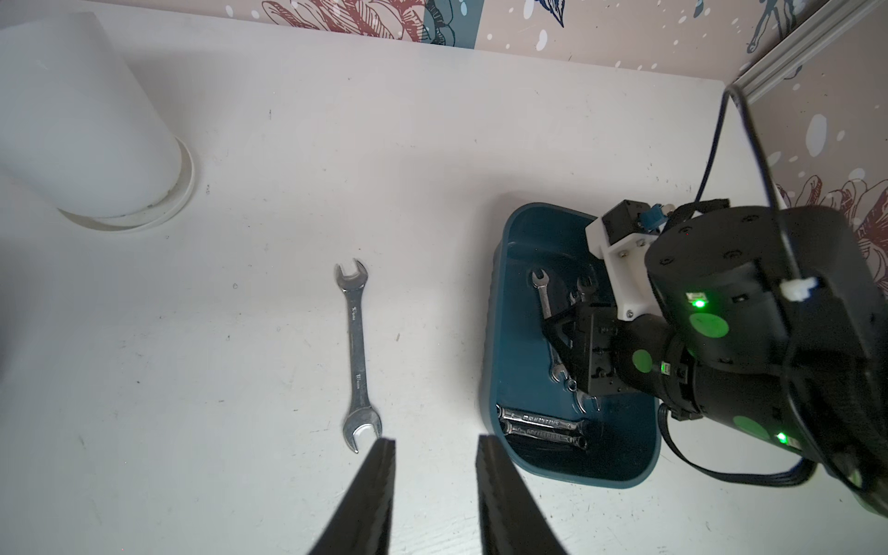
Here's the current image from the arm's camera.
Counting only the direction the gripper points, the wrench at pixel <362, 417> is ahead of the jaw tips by 141 mm.
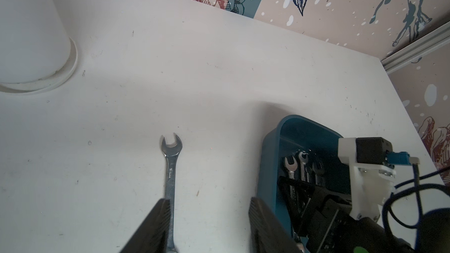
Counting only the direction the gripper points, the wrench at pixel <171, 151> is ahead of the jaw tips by 148 mm.
